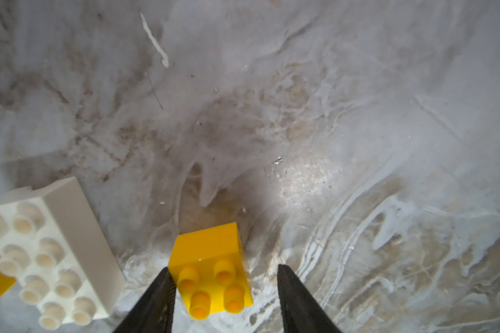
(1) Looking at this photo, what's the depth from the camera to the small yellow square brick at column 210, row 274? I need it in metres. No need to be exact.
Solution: About 0.09 metres
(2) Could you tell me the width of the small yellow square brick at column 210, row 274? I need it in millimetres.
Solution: About 31 millimetres
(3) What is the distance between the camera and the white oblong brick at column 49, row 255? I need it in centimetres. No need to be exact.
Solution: About 8 centimetres
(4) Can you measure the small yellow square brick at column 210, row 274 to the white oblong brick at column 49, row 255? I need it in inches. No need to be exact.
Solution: About 3 inches
